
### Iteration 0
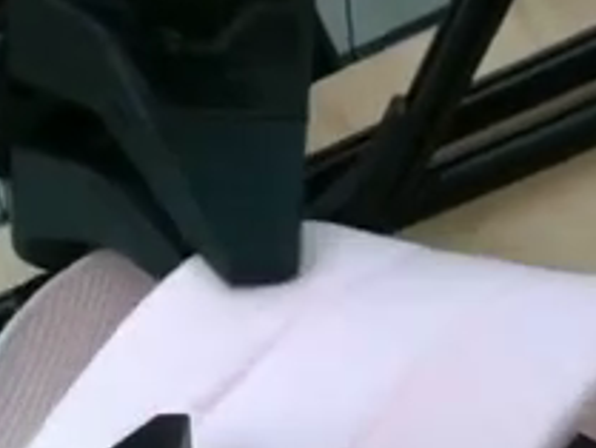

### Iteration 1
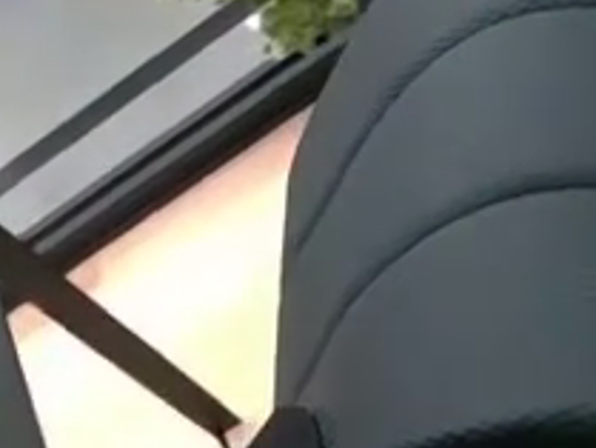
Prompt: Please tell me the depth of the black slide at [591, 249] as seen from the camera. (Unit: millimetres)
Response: 82 millimeters

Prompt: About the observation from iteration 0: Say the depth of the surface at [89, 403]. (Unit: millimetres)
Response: 129 millimeters

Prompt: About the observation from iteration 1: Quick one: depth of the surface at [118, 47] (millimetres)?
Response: 1914 millimeters

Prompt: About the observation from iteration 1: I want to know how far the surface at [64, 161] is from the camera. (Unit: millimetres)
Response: 1796 millimeters

